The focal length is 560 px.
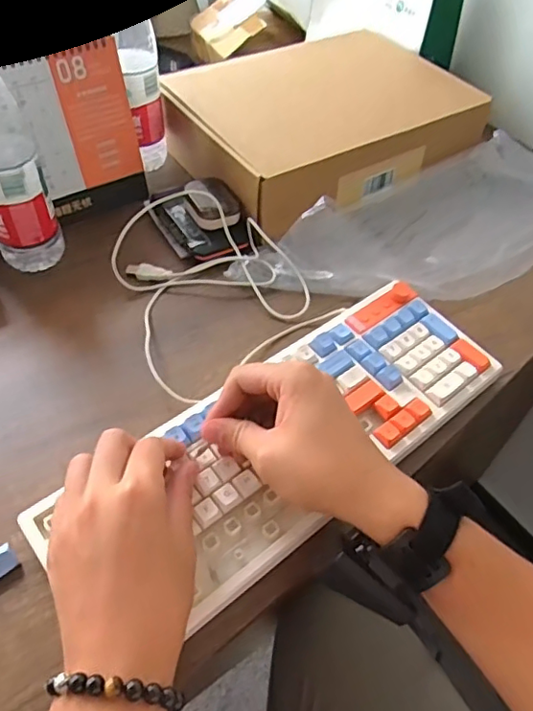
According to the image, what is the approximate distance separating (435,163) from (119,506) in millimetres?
622

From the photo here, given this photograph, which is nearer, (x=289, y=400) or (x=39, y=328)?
(x=289, y=400)

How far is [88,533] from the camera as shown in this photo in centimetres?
32.4

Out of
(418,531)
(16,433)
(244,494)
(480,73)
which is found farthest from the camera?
(480,73)

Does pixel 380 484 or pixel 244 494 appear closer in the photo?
pixel 380 484

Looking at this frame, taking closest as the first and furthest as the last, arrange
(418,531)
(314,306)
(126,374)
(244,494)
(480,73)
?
(418,531) < (244,494) < (126,374) < (314,306) < (480,73)

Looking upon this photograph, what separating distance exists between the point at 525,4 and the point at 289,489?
0.90 meters

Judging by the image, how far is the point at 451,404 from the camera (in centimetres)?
49.0

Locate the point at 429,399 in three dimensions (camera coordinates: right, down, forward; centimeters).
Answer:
(14.3, 3.8, 49.1)

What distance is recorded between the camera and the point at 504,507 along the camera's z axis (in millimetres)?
1241

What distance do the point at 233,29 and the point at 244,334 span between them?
736 mm

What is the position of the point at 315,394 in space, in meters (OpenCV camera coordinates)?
(0.033, 0.026, 0.370)

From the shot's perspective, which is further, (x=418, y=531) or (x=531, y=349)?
(x=531, y=349)

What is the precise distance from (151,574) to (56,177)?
0.47 metres

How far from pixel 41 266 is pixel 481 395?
47.6 cm

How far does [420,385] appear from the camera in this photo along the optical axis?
49.9 cm

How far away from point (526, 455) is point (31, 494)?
1.01 m

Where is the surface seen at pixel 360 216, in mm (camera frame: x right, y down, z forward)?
(116, -172, 689)

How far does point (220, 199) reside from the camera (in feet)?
2.10

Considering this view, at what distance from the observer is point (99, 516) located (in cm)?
32.6

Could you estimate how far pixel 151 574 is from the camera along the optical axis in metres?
0.31

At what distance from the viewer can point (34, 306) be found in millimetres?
579

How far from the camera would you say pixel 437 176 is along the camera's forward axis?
73.4 centimetres
